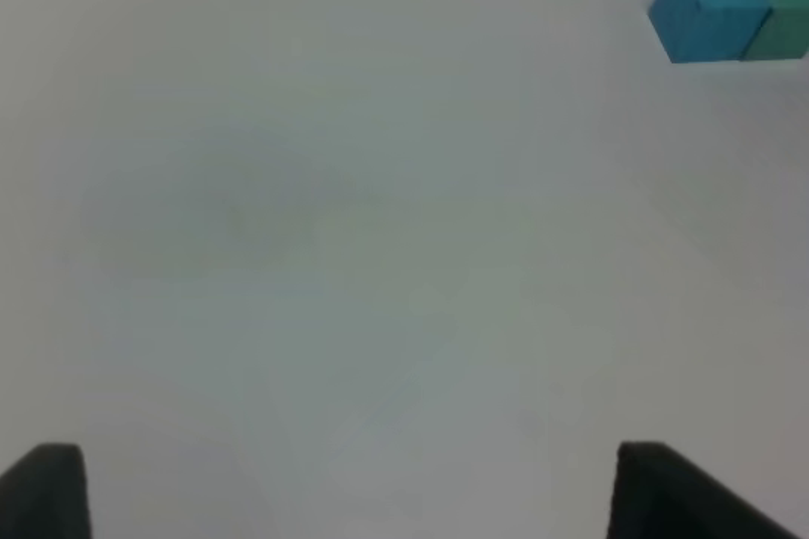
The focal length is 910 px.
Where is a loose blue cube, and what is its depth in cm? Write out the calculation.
Position in the image: (710, 9)
Edge pixels: (649, 10), (770, 10)
Size in pixels = 770 − 649 = 121 px
True size ≈ 6.4 cm
Distance = focal length × true size / size in pixels = 910 × 6.4 / 121 = 48.1 cm
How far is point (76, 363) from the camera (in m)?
0.350
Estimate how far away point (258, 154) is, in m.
0.422
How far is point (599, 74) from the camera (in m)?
0.472
